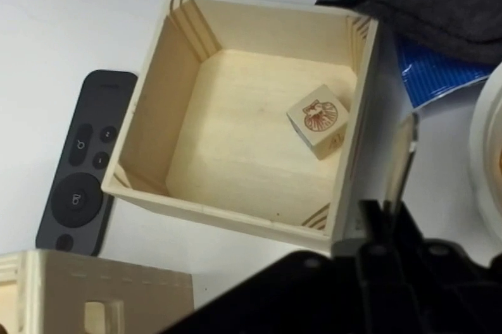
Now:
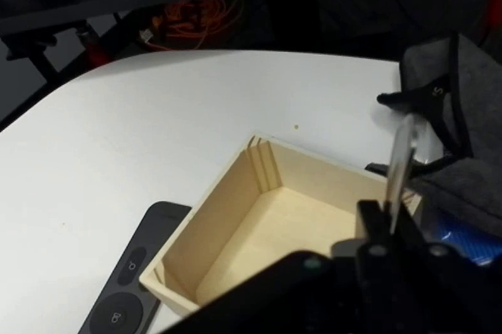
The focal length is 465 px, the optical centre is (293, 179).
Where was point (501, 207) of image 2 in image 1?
[463, 29]
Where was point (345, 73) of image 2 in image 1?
out of view
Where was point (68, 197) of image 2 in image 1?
out of view
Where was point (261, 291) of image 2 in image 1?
on the gripper
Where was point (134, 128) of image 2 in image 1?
out of view
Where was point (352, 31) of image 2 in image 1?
out of view
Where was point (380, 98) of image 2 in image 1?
out of view
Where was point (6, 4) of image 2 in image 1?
out of view
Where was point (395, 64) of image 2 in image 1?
out of view
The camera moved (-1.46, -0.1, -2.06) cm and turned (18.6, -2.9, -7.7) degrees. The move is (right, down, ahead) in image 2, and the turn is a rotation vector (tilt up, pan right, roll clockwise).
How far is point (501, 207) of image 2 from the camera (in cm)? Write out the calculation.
In image 1: (463, 29)
Lens distortion: small
With the camera's turn undone = (463, 29) rotated by (-18.6, 2.9, 7.7) degrees = (491, 208)
Parallax in x = 491 − 501 = -10 px
Pixels from centre = 491 − 293 = 198 px
Depth = (focal length × move right − pixels from centre × move ahead) / parallax = (465 × (-1.46) − 198 × (-2.06)) / (-10) = (-678.9 − (-407.88)) / (-10) = -271.02 / (-10) = 27.1 cm
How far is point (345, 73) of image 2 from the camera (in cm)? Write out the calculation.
In image 1: out of view, so can't triangulate
Depth by eye ≈ 44.5 cm
